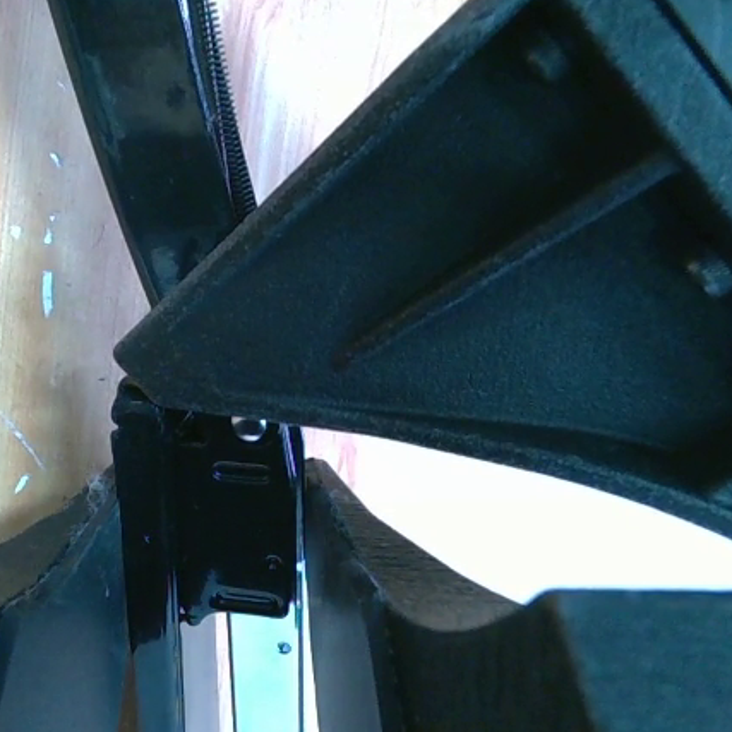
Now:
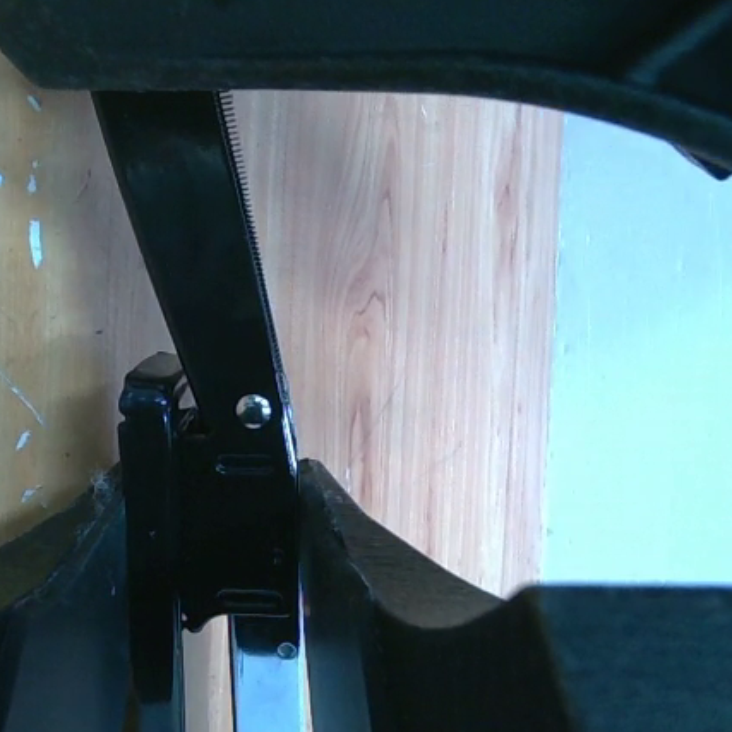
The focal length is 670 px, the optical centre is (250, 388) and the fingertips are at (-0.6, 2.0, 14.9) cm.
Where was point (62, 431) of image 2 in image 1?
[61, 474]
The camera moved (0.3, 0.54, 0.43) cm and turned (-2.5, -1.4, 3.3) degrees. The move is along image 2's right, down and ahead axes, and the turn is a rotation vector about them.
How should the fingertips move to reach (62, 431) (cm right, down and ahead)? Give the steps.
Match in image 1: (61, 474)
Lens distortion: small
Corrected for the turn = (61, 474) rotated by (2.5, 1.4, -3.3) degrees = (84, 454)
Shift in y = 454 - 431 = 23 px
Pixels from centre = 454 - 388 = 66 px
Depth = (focal length * move down - pixels from centre * move ahead) / shift = (670 * 0.54 - 66 * 0.43) / 23 = (361.8 - 28.38) / 23 = 333.42 / 23 = 14.5 cm
Right of the camera = (x - centre x) * depth / focal length = (62 - 250) * 14.5 / 670 = -4.1 cm
Down from the camera = (y - centre y) * depth / focal length = (431 - 388) * 14.5 / 670 = 0.9 cm
From the fingertips = (right, down, depth) - fingertips = (-4.1, 0.9, 14.5) - (-0.6, 2.0, 14.9) = (-3.5, -1.1, -0.4) cm
Between the fingers? maybe
